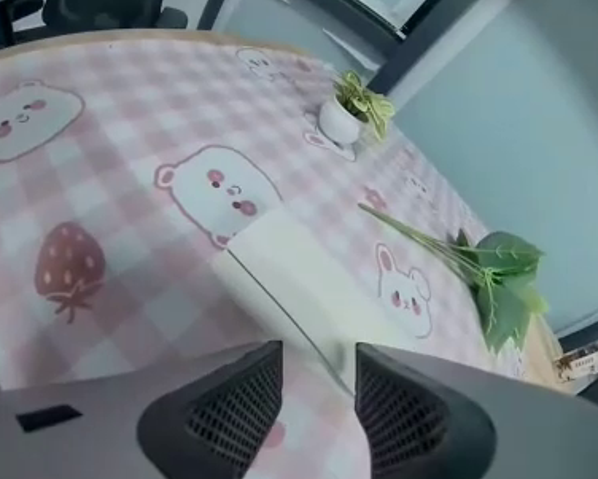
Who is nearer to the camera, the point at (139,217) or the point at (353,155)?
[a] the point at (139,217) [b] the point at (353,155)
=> a
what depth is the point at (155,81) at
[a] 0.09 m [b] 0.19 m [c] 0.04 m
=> b
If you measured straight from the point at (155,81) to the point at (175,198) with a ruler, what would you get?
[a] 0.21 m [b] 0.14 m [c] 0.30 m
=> b
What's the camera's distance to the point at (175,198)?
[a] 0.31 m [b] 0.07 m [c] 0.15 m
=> c
